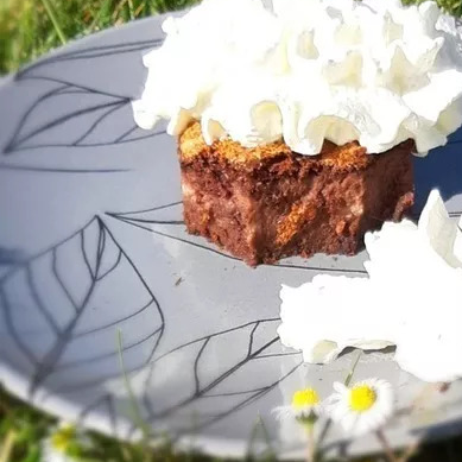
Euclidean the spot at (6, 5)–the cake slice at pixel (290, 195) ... 7.5 in.
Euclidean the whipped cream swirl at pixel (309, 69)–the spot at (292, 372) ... 3.6 in.
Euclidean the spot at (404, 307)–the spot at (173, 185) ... 4.5 in.
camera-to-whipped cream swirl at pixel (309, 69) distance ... 16.8 in.
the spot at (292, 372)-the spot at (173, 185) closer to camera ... The spot at (292, 372).
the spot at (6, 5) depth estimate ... 22.6 in.
